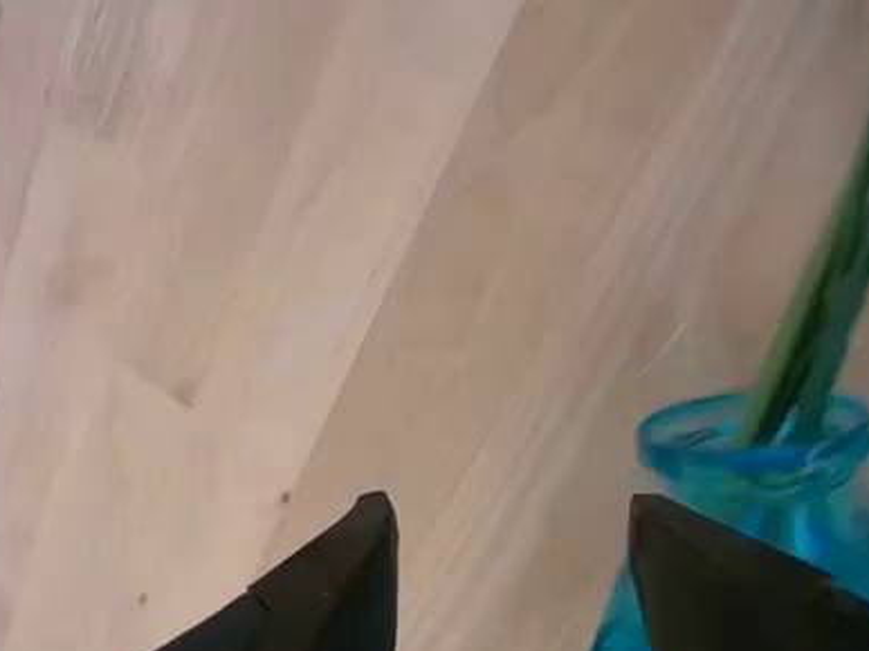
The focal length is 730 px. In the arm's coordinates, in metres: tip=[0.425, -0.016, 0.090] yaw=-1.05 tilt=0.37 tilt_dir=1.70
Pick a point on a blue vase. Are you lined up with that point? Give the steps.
Blue vase: pixel (782, 490)
Where the gripper would land: (600, 413)
Error right in the picture ~ 0.046 m
Error up in the picture ~ -0.014 m
Picture right, in the arm's axes = (cos(yaw), sin(yaw)) = (cos(-1.05), sin(-1.05)) = (0.498, -0.867)
Picture up, in the arm's axes = (-sin(yaw), cos(yaw)) = (0.867, 0.498)
Move = error right * picture right + error up * picture up = 0.046 * (0.498, -0.867) + (-0.014) * (0.867, 0.498) = (0.011, -0.047) m
Goal = tip + move = (0.425, -0.016) + (0.011, -0.047) = (0.436, -0.063) m
Distance to move = sqrt(0.011**2 + (-0.047)**2) = 0.048 m
Lined up (within 0.02 m)? 0.048 >= 0.02, so no
